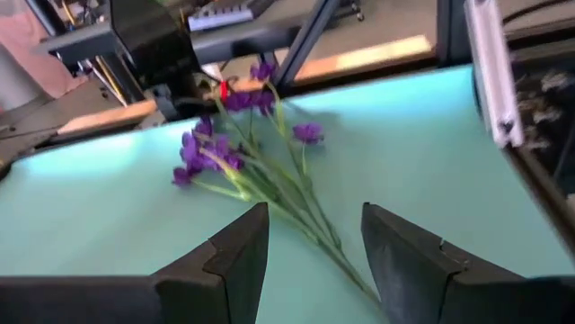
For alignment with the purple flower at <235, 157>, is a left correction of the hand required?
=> yes
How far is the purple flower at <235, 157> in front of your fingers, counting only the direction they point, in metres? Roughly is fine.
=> 0.18
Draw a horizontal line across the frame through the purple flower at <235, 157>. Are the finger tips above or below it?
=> below
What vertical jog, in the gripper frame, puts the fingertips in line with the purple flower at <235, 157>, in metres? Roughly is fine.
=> down 0.04
